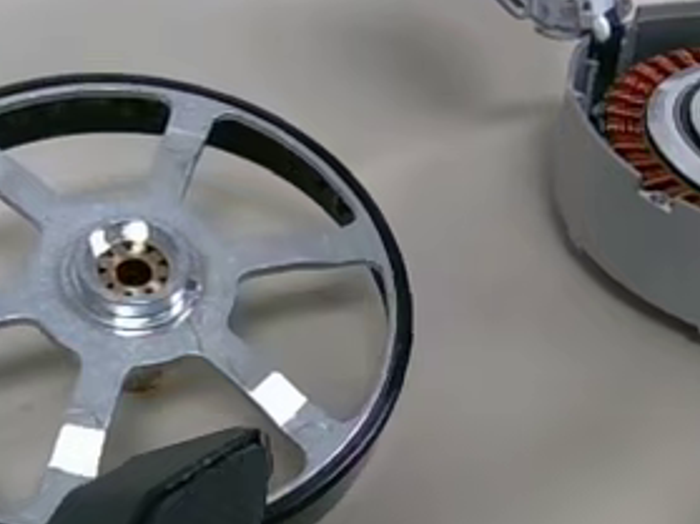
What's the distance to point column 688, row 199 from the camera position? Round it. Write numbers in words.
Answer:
seventeen centimetres
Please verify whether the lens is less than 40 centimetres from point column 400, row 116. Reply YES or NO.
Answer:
YES
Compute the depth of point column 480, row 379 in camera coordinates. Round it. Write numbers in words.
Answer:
seventeen centimetres
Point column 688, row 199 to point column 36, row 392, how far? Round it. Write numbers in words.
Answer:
twelve centimetres
